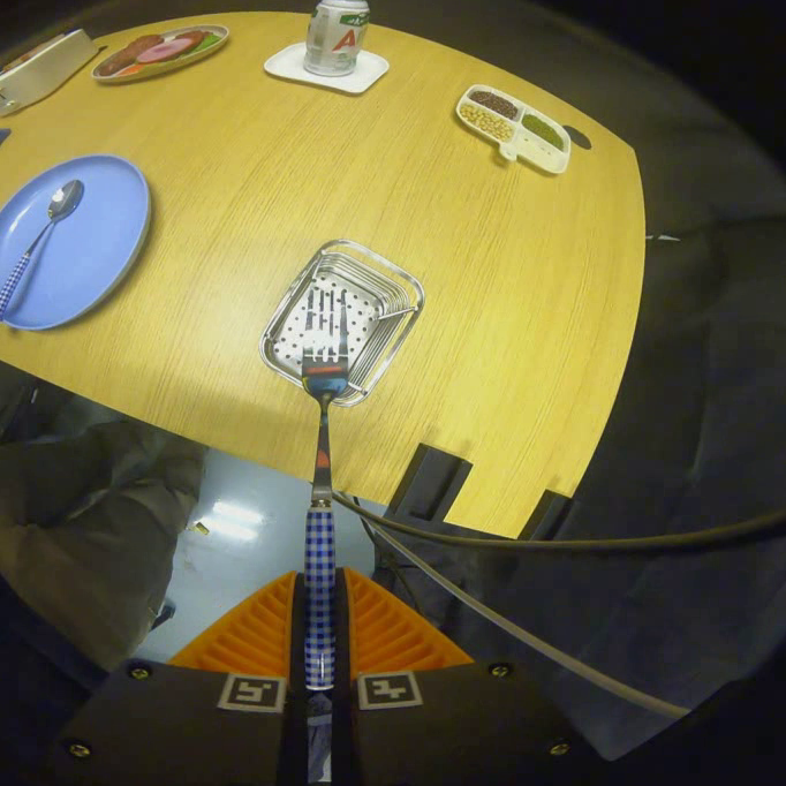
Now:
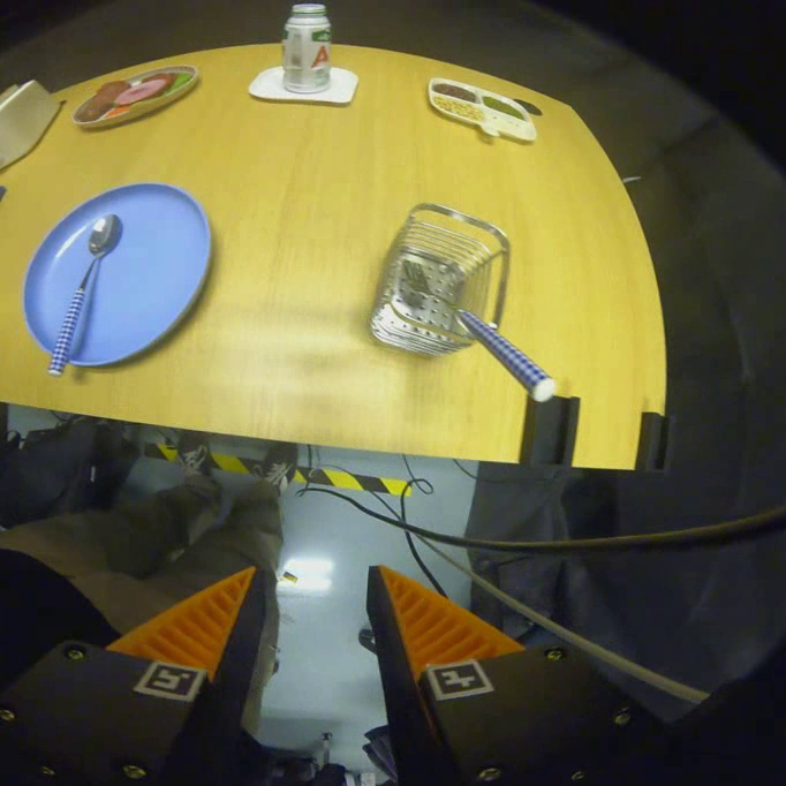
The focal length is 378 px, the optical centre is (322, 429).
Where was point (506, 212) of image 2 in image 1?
[477, 247]
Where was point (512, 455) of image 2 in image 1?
[384, 498]
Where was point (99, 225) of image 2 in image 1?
[61, 191]
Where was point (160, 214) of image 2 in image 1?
[115, 189]
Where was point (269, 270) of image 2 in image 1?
[195, 265]
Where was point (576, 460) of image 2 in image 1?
[450, 518]
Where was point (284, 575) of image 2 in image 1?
[196, 526]
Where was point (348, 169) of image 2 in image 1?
[321, 168]
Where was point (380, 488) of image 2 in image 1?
hidden
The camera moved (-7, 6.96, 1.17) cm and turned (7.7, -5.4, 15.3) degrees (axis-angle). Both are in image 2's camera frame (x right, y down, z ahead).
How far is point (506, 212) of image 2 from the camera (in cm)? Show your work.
In image 1: (477, 247)
Lens distortion: too large to triangulate
Depth: about 30.7 cm
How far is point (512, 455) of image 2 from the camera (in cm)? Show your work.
In image 1: (384, 498)
Lens distortion: too large to triangulate
Depth: about 33.0 cm
